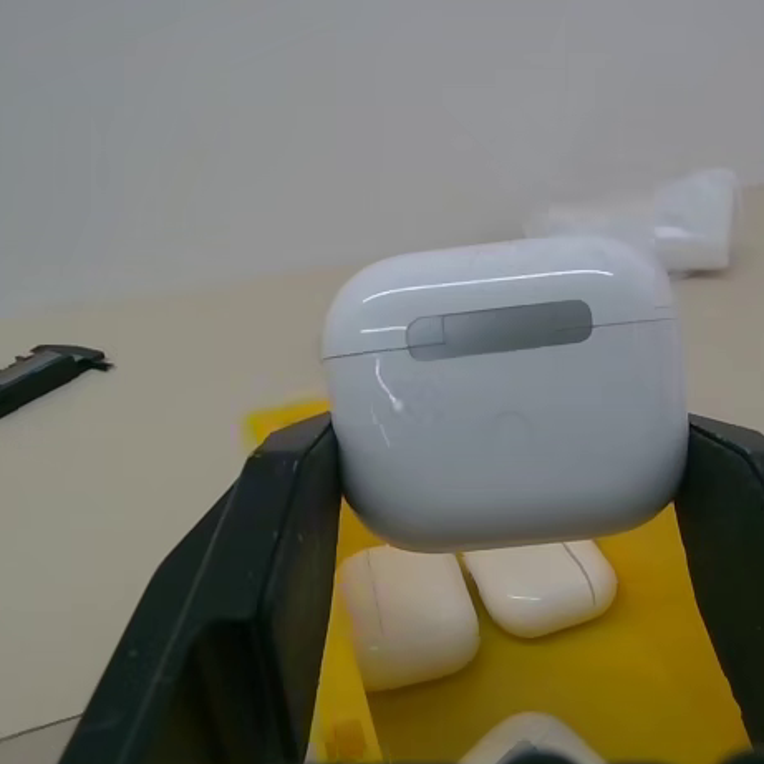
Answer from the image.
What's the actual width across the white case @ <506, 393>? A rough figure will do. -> About 5 cm.
